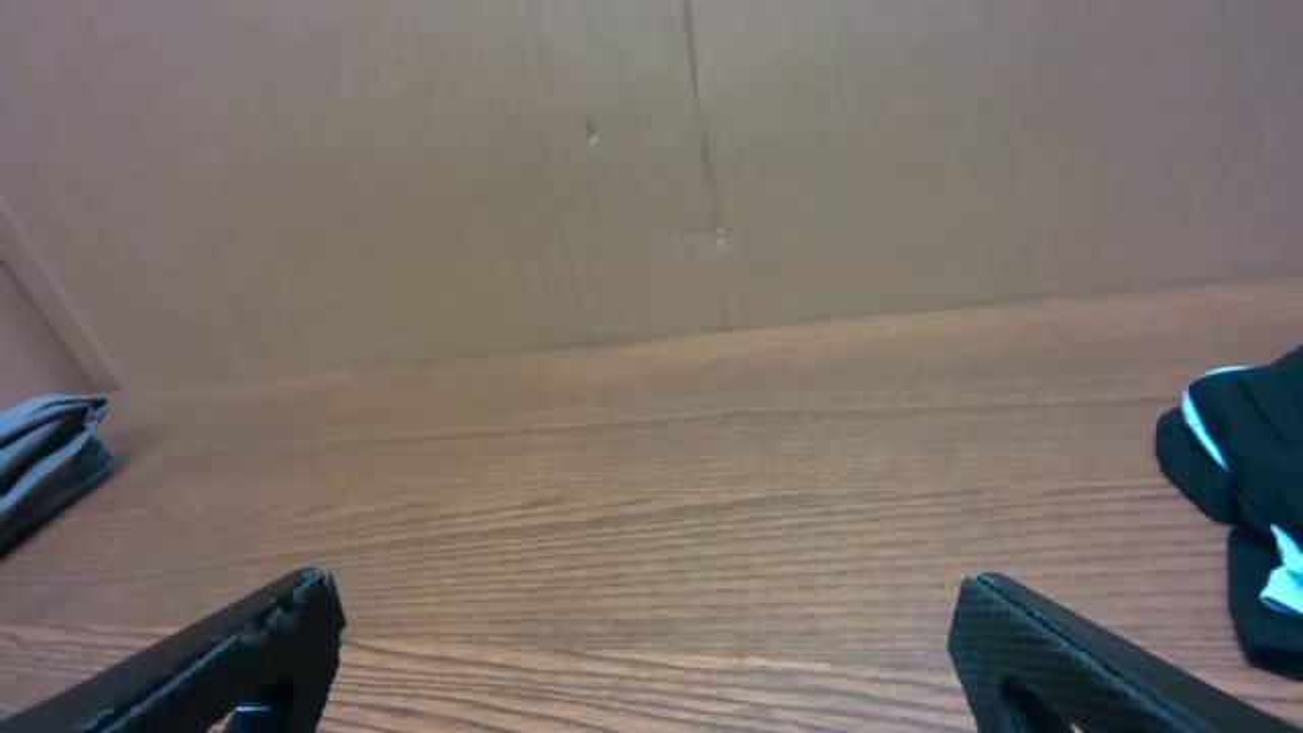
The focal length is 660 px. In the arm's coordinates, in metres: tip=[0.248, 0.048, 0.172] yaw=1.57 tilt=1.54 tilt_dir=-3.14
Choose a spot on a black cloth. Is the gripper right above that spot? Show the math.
Black cloth: pixel (1247, 497)
Spot straight below the gripper: below the picture
Offset right in the picture ≈ 0.253 m
Offset up in the picture ≈ 0.180 m
Picture right, in the arm's axes = (cos(yaw), sin(yaw)) = (cos(1.57), sin(1.57)) = (0.001, 1.000)
Picture up, in the arm's axes = (-sin(yaw), cos(yaw)) = (-1.000, 0.001)
Move = offset right × picture right + offset up × picture up = 0.253 × (0.001, 1.000) + 0.180 × (-1.000, 0.001) = (-0.180, 0.253) m
Goal = tip + move = (0.248, 0.048) + (-0.180, 0.253) = (0.068, 0.301) m
Distance to move = √((-0.180)² + 0.253²) = 0.310 m
Lined up (within 0.02 m)? 0.310 ≥ 0.02, so no
